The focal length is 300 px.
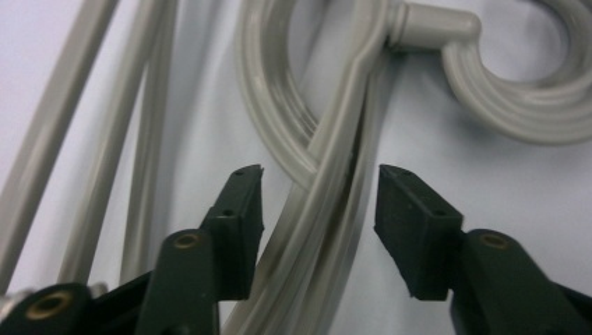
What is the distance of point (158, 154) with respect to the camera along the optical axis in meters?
0.145

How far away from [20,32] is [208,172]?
14.9 centimetres

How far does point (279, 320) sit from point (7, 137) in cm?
17.3

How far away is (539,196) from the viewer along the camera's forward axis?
0.391ft

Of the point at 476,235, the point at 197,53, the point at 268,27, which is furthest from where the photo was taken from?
the point at 197,53

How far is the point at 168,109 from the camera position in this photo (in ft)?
0.496

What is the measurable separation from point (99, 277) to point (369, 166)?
127mm

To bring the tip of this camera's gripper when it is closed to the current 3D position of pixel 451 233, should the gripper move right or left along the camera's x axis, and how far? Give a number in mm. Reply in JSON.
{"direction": "right", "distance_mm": 26}

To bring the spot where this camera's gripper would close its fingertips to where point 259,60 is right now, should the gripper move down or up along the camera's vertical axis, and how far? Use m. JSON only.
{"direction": "up", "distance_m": 0.043}

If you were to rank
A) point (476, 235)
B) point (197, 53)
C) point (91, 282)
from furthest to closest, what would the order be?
point (197, 53)
point (91, 282)
point (476, 235)

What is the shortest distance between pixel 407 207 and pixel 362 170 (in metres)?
0.031

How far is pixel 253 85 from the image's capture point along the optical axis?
0.332 ft

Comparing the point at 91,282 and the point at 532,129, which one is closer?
the point at 532,129

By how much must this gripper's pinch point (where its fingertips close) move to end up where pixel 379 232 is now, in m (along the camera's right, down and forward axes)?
(0.016, 0.013, -0.019)

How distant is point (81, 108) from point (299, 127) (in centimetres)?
12.7

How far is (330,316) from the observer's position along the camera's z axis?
112mm

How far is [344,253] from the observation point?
0.109 meters

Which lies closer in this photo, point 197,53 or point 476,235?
point 476,235

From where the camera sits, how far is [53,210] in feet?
0.481

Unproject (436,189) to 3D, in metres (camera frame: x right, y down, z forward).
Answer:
(0.058, 0.009, 0.125)

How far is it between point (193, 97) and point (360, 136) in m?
0.088

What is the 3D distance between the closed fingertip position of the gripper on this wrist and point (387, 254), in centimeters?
3.8

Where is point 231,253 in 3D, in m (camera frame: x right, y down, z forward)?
(-0.016, 0.020, 0.072)

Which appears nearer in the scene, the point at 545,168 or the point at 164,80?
the point at 545,168

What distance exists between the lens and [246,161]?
13.6 centimetres

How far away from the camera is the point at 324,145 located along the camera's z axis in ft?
0.315

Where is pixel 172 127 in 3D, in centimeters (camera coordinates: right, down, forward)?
(-6.1, -2.0, 14.8)
